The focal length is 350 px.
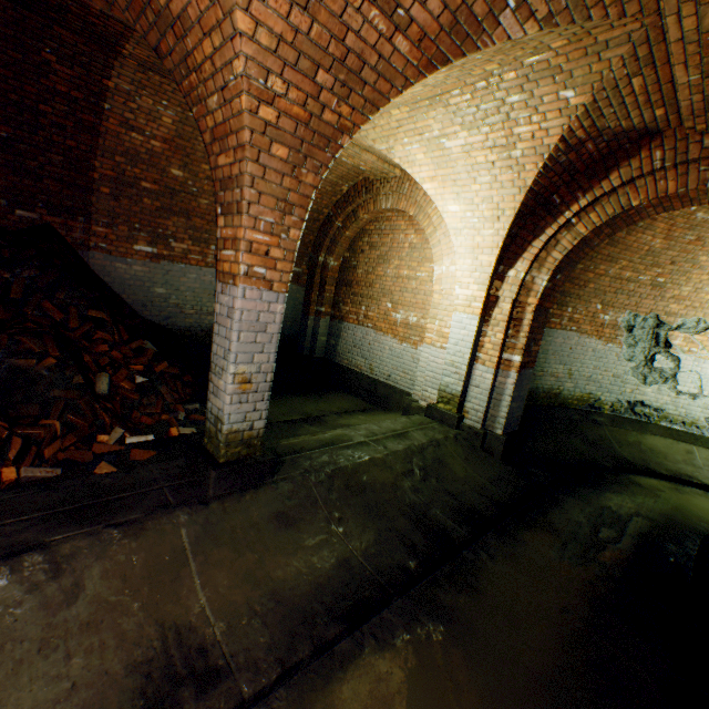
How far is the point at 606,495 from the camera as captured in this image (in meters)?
5.49

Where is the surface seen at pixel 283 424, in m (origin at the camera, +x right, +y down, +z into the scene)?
(-1.14, 1.13, 5.68)

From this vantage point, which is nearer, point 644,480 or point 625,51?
point 625,51

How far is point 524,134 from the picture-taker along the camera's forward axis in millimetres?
4129

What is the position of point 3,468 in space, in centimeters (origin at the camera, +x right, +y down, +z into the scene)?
(-310, 100, 314)

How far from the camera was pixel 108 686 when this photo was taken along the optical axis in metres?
1.87

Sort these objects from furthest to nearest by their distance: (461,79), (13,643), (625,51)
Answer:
(461,79) → (625,51) → (13,643)

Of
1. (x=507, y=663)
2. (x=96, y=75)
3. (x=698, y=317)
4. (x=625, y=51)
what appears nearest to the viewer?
(x=507, y=663)

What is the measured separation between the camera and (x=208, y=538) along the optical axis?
2.76 meters

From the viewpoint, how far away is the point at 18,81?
15.1 ft

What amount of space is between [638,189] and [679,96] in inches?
45.4

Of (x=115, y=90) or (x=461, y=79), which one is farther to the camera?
(x=115, y=90)

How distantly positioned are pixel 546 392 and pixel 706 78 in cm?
568

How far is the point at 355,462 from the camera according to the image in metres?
4.12

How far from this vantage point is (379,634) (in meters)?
2.59

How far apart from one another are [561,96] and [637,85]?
0.65 meters

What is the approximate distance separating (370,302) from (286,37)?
5983mm

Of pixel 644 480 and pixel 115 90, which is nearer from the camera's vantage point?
pixel 115 90

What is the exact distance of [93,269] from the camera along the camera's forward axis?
20.4 feet

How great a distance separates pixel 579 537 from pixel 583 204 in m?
4.22

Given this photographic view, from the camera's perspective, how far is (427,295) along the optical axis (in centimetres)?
702

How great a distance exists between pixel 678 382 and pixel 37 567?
10406mm

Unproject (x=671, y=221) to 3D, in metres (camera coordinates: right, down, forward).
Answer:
(5.49, -2.31, 6.14)
